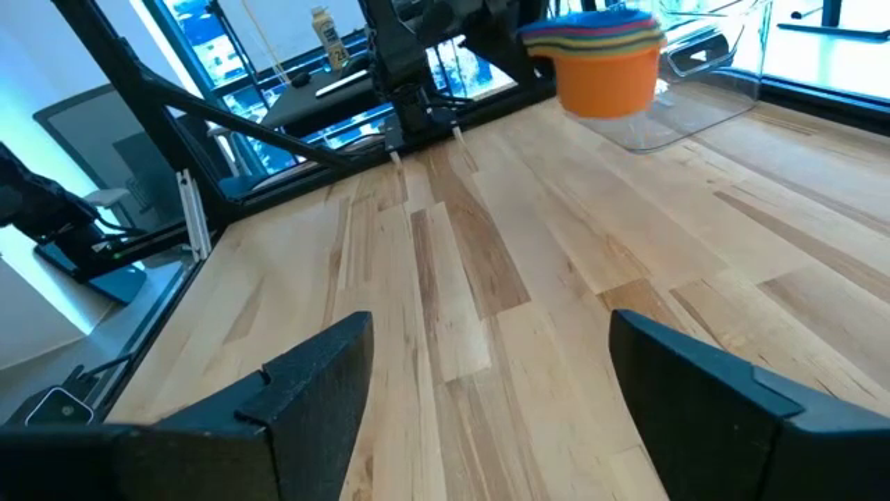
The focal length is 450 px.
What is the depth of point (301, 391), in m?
0.067
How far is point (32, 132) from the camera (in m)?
1.773
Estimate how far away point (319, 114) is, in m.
1.055
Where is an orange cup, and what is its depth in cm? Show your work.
Pixel: (604, 84)
Edge pixels: (556, 88), (655, 80)
Span in the image = √((655 - 556)² + (88 - 80)²) = 99 px
Real span ≈ 7.6 cm
Depth = focal length × real span / span in the image = 450 × 7.6 / 99 = 34.5 cm
